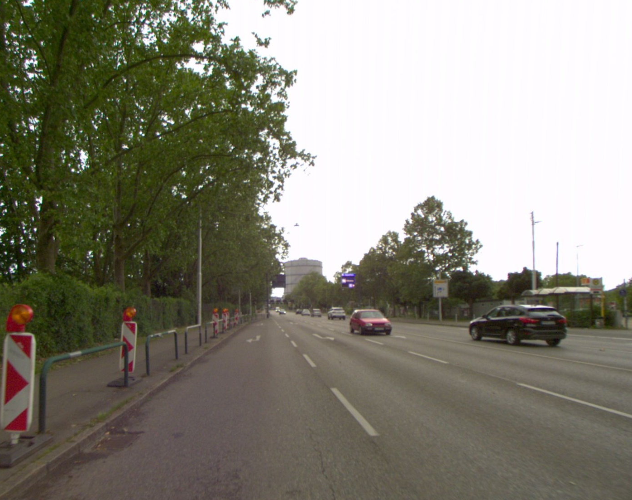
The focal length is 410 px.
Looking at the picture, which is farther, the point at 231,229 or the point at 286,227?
the point at 286,227

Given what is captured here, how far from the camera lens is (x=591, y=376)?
940 centimetres

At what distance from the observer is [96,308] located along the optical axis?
14.5m

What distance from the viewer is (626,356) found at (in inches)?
541

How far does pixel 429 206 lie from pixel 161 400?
4832 cm

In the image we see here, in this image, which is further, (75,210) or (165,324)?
(165,324)

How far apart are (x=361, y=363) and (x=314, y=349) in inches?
163

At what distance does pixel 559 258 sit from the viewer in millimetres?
35361

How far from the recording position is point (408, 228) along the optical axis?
50.7 metres

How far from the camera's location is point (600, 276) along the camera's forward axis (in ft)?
94.1

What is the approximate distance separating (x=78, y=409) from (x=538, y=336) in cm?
1487

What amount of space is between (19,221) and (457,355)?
2481 centimetres

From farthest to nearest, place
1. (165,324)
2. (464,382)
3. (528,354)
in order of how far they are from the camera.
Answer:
(165,324) → (528,354) → (464,382)

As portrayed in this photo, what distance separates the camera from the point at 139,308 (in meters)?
20.2

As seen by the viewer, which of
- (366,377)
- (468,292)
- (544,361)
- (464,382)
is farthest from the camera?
(468,292)

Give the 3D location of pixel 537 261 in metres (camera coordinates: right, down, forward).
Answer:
(17.05, 1.17, 35.06)

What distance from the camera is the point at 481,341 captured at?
19.0m

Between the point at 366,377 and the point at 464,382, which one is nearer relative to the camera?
the point at 464,382

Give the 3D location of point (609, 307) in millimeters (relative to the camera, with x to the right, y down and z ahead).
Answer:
(18678, 3942, 29009)

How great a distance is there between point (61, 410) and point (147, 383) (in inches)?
98.1

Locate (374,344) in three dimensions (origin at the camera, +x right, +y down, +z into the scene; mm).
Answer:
(2345, 3954, 17196)

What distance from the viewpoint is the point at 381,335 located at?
22.3m

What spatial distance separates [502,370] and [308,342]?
9888 millimetres
